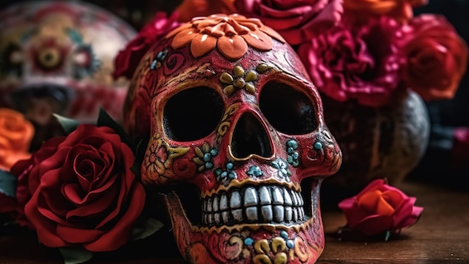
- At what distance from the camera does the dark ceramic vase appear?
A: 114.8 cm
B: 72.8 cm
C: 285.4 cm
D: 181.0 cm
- B
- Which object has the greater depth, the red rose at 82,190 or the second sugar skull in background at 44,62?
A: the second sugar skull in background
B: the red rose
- A
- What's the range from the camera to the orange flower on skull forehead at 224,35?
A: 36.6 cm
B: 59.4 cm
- B
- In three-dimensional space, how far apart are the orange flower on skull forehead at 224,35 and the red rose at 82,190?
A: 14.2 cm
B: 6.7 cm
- A
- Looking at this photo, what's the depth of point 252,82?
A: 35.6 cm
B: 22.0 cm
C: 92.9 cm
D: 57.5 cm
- D
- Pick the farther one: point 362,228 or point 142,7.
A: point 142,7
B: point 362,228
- A
